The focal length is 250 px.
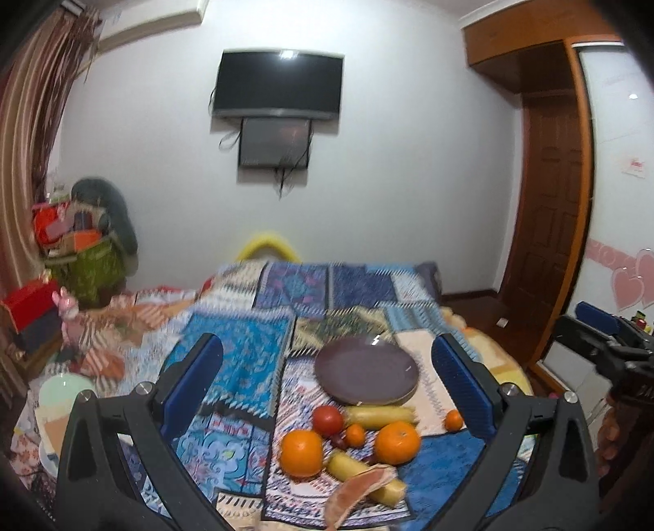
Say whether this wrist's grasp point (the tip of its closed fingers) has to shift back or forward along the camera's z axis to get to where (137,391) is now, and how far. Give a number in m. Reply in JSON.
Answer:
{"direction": "back", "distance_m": 0.071}

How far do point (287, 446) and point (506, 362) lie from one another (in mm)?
525

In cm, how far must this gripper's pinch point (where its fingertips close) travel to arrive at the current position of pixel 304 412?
28.4

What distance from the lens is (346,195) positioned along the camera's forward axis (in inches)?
59.36

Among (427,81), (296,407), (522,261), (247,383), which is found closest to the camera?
(296,407)

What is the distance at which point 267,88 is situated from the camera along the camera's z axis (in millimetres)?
1125

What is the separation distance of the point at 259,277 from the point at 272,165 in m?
0.829

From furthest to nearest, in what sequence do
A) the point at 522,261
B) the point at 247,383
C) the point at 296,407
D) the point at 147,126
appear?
the point at 522,261
the point at 147,126
the point at 247,383
the point at 296,407

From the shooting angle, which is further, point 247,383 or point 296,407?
point 247,383

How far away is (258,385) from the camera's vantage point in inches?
14.96

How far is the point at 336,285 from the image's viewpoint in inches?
30.52

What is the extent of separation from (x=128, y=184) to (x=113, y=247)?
0.400 meters

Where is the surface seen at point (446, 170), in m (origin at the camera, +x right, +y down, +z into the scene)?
(0.859, -0.675, 1.594)

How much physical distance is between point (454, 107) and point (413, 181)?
73.0cm

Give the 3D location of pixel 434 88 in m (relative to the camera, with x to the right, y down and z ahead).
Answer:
(0.769, -1.257, 1.366)

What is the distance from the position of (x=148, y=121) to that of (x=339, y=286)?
150.6 cm

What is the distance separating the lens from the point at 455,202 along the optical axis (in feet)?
5.561

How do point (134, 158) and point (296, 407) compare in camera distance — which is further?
point (134, 158)

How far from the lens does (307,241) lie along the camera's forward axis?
155.3 centimetres

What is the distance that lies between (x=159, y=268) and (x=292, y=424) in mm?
1507

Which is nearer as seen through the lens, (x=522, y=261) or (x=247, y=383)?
(x=247, y=383)

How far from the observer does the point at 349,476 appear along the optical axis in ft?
0.710

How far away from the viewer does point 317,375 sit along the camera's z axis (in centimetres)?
39.6

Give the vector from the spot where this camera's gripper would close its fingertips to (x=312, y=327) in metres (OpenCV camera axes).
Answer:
(-0.035, 0.117, 0.448)

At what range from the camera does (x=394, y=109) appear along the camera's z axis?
1.377 metres

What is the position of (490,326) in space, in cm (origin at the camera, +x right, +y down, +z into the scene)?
(128.4, 50.3, 164.3)

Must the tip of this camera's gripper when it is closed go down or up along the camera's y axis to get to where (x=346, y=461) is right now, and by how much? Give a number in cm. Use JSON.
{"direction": "down", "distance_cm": 20.4}
